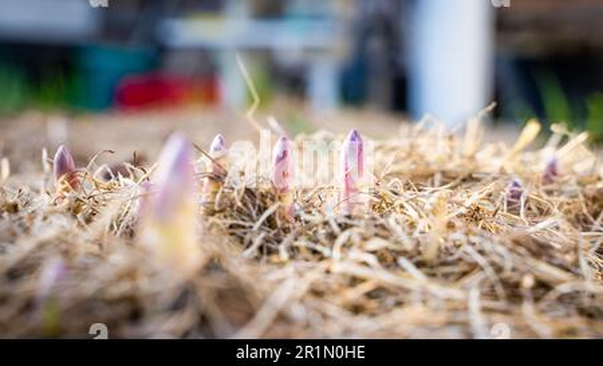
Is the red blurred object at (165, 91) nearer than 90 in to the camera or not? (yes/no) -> no
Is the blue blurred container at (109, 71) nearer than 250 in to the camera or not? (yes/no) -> yes
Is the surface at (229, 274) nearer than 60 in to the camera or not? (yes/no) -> yes
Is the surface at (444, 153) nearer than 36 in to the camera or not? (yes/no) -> no
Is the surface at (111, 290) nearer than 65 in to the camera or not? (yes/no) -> yes
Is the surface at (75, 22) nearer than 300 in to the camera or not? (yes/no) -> yes
